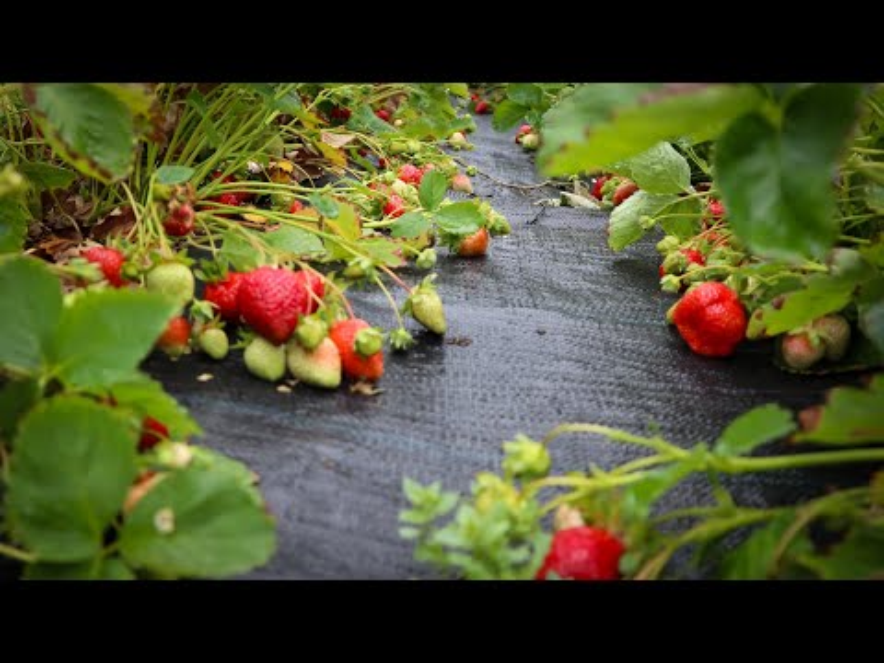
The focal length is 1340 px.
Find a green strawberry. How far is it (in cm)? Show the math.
Pixel: (428, 306)
Edge pixels: (420, 284), (437, 332)
Size in the image = sqrt((437 - 420)**2 + (332 - 284)**2) = 51 px
True size ~ 2.6 cm
Depth = focal length * true size / size in the image = 1340 * 2.6 / 51 = 68.3 cm
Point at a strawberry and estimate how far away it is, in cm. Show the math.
Pixel: (582, 555)
Edge pixels: (544, 558), (625, 549)
Size in the image = sqrt((625 - 544)**2 + (558 - 549)**2) = 81 px
True size ~ 2.8 cm
Depth = focal length * true size / size in the image = 1340 * 2.8 / 81 = 46.3 cm
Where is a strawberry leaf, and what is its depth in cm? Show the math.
Pixel: (787, 172)
Edge pixels: (757, 253), (822, 83)
Size in the image = sqrt((822 - 757)**2 + (253 - 83)**2) = 182 px
True size ~ 6.4 cm
Depth = focal length * true size / size in the image = 1340 * 6.4 / 182 = 47.1 cm
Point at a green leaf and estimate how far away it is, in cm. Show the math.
Pixel: (634, 120)
Edge pixels: (544, 140), (759, 93)
Size in the image = sqrt((759 - 544)**2 + (140 - 93)**2) = 220 px
True size ~ 7.5 cm
Depth = focal length * true size / size in the image = 1340 * 7.5 / 220 = 45.7 cm
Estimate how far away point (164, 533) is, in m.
0.434
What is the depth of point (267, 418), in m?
0.576
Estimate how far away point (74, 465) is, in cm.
42.5
